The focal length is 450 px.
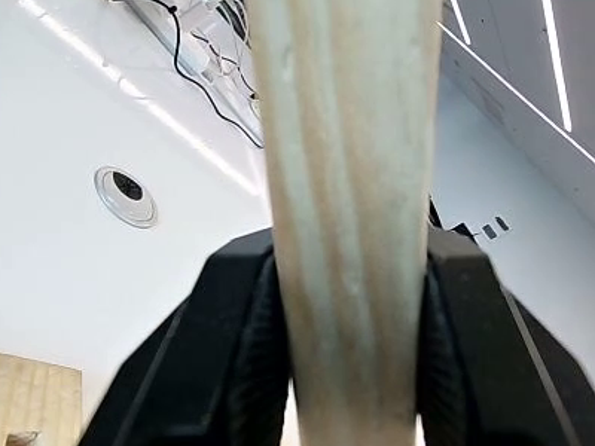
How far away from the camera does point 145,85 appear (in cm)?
56.0

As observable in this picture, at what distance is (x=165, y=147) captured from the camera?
19.86 inches

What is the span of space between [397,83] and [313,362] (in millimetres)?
46

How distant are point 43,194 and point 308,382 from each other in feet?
0.94

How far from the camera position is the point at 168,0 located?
0.68 metres

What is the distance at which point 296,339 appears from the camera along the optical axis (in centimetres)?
7.4

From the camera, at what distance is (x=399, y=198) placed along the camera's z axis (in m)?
0.06

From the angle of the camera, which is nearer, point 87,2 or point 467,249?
point 467,249

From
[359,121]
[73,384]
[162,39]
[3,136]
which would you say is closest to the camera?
[359,121]

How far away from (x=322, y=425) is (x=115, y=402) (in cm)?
3.6

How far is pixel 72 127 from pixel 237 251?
13.98 inches

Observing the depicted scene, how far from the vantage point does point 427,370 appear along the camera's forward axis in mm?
67

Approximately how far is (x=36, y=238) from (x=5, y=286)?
0.138 feet

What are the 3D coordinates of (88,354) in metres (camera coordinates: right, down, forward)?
(-0.114, 0.072, 0.265)

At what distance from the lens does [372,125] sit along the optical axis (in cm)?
6.1

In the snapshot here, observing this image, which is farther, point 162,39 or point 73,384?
point 162,39

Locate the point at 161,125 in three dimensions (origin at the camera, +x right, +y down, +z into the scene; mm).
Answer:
(-154, -112, 529)

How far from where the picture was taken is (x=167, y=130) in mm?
537

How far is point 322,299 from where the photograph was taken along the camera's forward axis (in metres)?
0.07

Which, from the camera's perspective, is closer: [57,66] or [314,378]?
[314,378]

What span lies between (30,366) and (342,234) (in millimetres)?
192

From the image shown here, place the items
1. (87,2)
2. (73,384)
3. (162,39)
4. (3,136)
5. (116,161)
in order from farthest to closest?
(162,39) → (87,2) → (116,161) → (3,136) → (73,384)

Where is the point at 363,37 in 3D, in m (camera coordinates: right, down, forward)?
(0.009, -0.024, 0.058)
